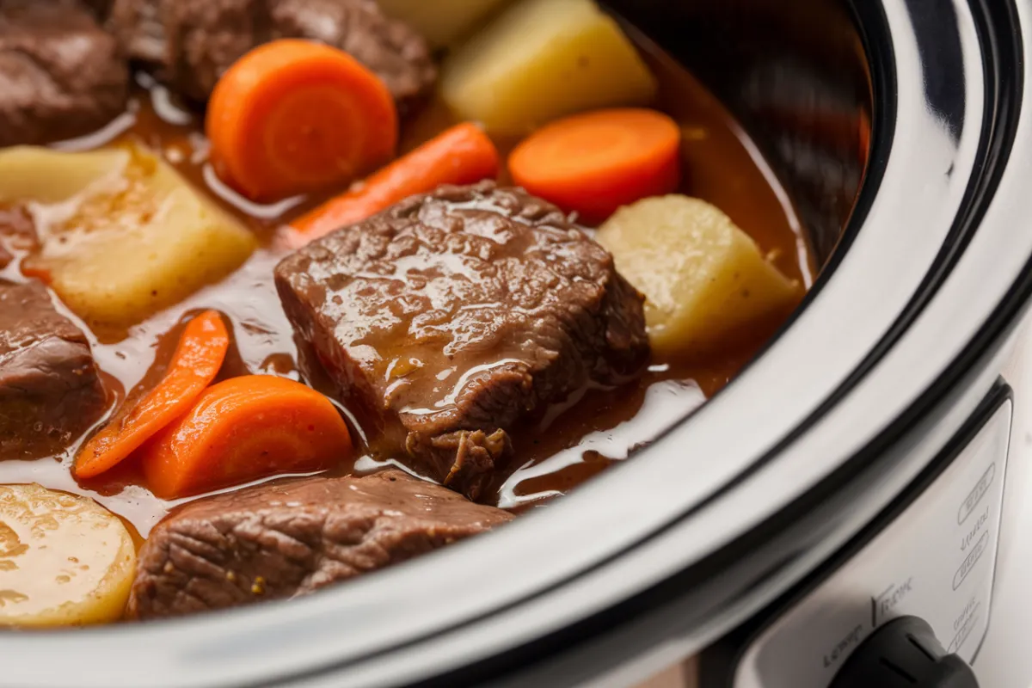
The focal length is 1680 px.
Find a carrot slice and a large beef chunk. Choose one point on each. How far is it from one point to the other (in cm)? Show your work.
Carrot slice: at (246, 438), depth: about 26.2 cm
Large beef chunk: at (293, 538), depth: about 22.3 cm
Difference across the image: about 1.7 cm
Depth difference = 26.2 - 22.3 = 3.9 cm
Distance = sqrt(difference across the image^2 + depth difference^2) = sqrt(1.7^2 + 3.9^2) = 4.3 cm
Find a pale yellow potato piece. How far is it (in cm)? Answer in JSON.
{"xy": [695, 273], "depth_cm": 28.4}
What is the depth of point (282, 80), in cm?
31.3
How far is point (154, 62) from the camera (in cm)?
34.1
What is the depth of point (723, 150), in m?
0.323
